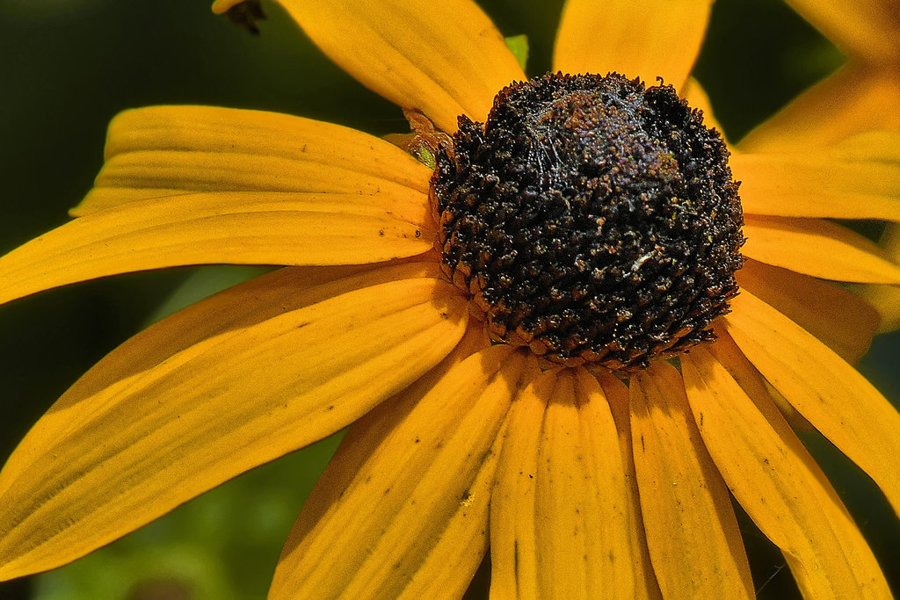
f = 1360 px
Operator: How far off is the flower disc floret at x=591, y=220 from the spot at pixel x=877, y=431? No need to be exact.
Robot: 0.02 m.
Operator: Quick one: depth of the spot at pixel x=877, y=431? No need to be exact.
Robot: 0.07 m.
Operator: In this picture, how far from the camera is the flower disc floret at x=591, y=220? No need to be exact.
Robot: 0.07 m.
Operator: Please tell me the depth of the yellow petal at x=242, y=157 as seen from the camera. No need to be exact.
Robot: 0.07 m.
